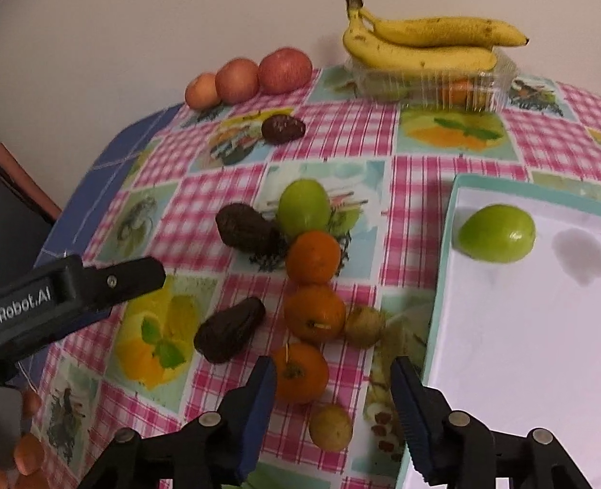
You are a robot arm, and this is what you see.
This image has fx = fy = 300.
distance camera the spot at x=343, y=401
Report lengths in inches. I'd estimate 6.0 in.
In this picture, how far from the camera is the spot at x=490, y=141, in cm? About 22.1 cm from the camera.
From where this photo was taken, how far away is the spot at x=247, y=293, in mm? Close to 217 mm.
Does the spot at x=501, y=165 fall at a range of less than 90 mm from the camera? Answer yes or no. No
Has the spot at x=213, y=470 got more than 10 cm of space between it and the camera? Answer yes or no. No
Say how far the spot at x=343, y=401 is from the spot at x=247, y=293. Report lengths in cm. Straight line: 10.6 cm.
